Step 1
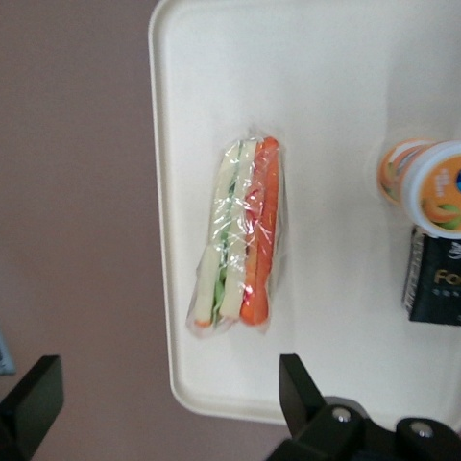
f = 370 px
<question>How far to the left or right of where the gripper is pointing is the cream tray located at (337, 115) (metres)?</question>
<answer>It's 0.115 m to the right.</answer>
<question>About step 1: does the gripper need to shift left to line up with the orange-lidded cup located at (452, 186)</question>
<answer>no</answer>
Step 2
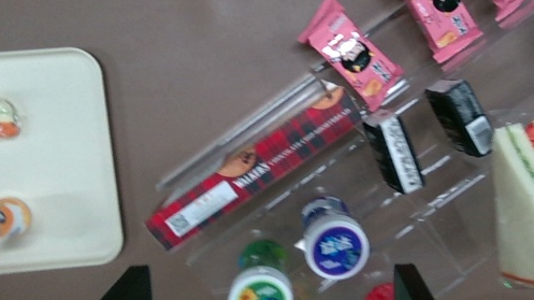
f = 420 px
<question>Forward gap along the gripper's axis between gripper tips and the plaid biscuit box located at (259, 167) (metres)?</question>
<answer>It's 0.251 m.</answer>
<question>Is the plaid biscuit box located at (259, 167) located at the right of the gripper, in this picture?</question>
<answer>no</answer>
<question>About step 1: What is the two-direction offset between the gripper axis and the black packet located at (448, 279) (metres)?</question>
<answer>Jog 0.191 m to the right and 0.004 m up.</answer>
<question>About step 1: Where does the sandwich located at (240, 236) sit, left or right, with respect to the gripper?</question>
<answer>Looks like right.</answer>
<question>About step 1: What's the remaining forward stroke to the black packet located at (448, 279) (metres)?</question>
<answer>Approx. 0.113 m.</answer>
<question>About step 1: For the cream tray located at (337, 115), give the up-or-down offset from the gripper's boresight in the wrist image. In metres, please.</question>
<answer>The cream tray located at (337, 115) is 0.123 m up.</answer>
